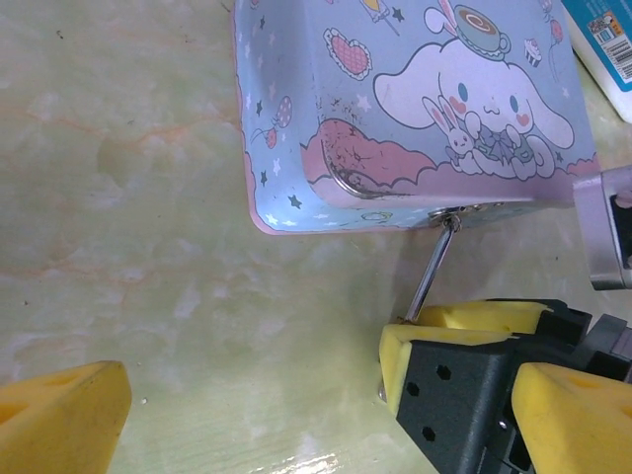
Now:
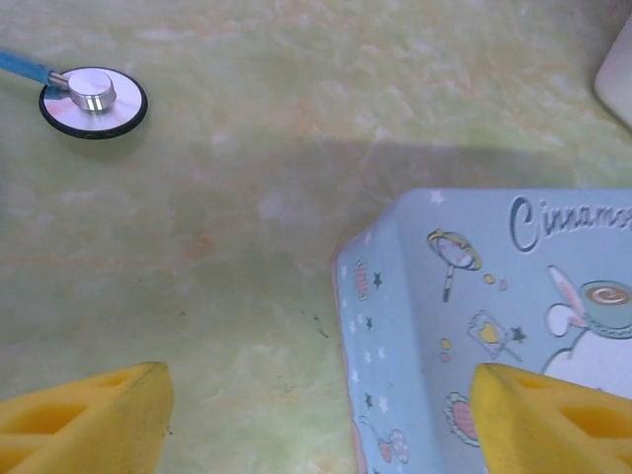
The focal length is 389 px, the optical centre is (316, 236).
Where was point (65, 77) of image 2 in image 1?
out of view
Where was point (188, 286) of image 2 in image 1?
out of view
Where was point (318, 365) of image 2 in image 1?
[219, 31]
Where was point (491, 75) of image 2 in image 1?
out of view
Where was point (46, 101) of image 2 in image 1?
out of view
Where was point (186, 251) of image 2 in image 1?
out of view
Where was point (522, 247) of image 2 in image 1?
out of view
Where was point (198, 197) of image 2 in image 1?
out of view
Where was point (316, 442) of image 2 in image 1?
[216, 90]
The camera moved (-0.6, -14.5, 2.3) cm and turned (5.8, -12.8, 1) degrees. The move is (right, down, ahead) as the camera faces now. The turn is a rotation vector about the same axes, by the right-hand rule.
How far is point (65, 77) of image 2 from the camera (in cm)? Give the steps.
In image 1: out of view, so can't triangulate
Estimated depth: about 17.9 cm
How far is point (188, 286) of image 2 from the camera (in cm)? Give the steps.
In image 1: out of view, so can't triangulate
Estimated depth: about 18.0 cm
